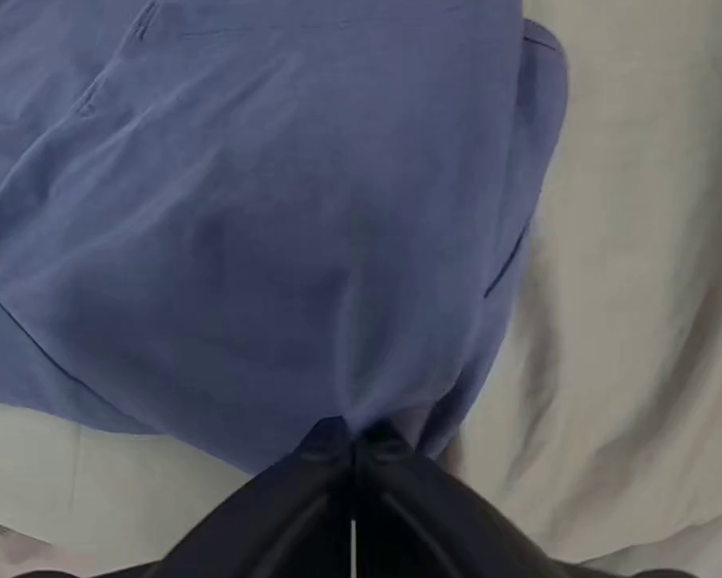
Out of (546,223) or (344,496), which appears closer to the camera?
(344,496)

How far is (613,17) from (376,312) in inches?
6.39

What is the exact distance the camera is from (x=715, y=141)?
12.9 cm

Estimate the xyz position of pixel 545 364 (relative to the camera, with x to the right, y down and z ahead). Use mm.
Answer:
(52, 22, 122)

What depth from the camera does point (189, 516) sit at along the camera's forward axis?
12.6cm

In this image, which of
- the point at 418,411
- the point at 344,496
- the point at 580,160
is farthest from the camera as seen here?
the point at 580,160

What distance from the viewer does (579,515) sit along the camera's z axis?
11.1cm

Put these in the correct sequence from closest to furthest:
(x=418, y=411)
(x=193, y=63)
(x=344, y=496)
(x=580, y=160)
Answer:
1. (x=344, y=496)
2. (x=418, y=411)
3. (x=580, y=160)
4. (x=193, y=63)

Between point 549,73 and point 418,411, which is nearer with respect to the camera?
point 418,411

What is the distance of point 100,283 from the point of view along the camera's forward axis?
13.1 centimetres

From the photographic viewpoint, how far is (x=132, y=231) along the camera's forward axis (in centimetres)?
13.5

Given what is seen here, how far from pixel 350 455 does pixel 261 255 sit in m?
0.064

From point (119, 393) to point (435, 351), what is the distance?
9.7 cm

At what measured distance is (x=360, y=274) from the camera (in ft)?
0.408

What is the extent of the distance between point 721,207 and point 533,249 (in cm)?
7.3

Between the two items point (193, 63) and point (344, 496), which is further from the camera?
point (193, 63)

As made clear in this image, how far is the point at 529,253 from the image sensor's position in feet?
0.430

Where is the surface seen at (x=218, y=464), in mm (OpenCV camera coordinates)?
(-43, 55, 130)

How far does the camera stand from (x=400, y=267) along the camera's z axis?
0.400 feet

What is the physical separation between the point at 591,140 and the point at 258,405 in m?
0.136

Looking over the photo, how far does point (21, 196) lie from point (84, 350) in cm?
8.1

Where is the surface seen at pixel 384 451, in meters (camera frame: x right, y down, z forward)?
(0.005, 0.034, 0.090)

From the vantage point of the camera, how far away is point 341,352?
0.120 metres
